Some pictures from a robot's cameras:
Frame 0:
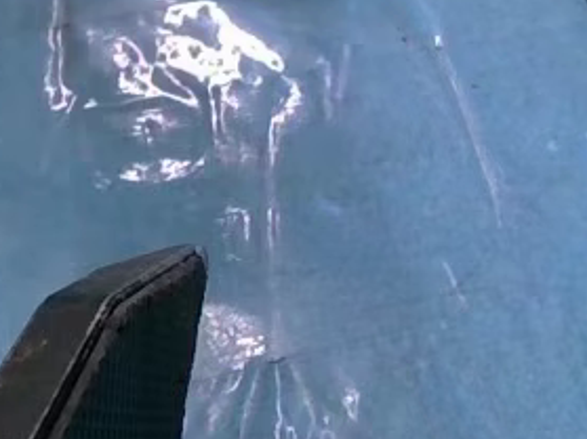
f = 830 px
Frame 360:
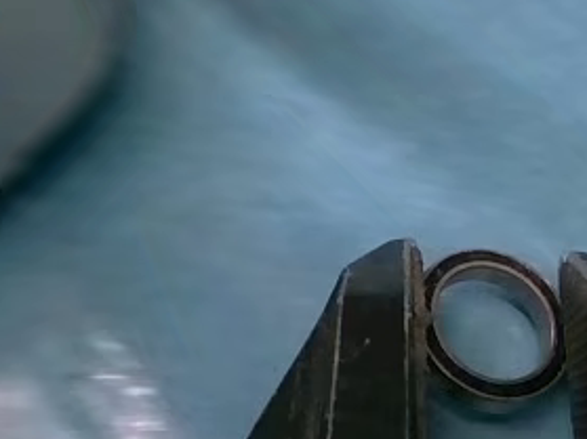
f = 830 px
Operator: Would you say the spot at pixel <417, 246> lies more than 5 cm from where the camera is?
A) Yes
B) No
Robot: A
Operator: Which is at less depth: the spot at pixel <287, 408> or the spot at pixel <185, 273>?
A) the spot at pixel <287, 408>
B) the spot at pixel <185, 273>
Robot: A
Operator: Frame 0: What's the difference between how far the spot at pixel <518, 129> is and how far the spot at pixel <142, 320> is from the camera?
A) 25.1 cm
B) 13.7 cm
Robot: B
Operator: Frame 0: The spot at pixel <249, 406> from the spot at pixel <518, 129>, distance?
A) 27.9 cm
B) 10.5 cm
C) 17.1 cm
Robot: B
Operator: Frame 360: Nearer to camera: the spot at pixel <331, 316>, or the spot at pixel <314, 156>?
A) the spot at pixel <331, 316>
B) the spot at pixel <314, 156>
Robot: A
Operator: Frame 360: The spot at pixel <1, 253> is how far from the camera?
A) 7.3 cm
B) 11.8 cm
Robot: B
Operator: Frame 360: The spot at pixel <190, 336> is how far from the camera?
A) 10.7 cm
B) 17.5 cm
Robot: A
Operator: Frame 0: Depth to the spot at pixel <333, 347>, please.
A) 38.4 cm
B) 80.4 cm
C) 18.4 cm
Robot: C
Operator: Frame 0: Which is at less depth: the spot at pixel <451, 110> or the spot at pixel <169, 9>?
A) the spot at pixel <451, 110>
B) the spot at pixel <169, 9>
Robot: A
